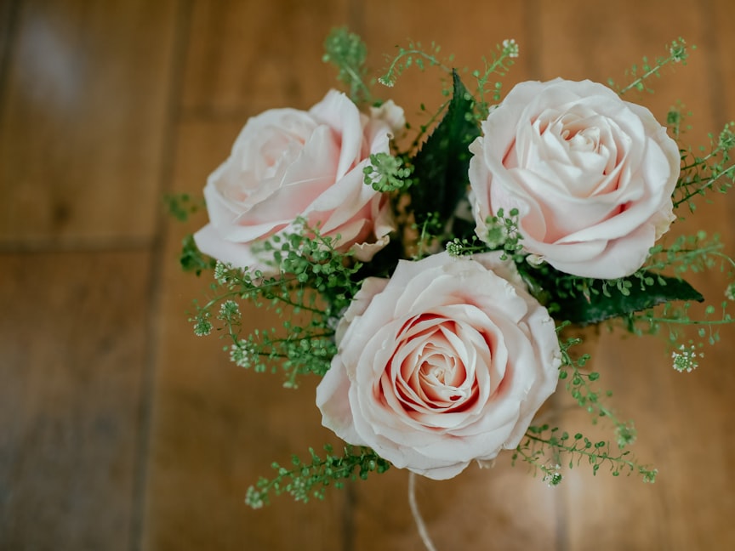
- the pink rose at pixel (x=441, y=365) distance from lens (cm): 36.4
- the pink rose at pixel (x=441, y=365) - width (cm): 8.1
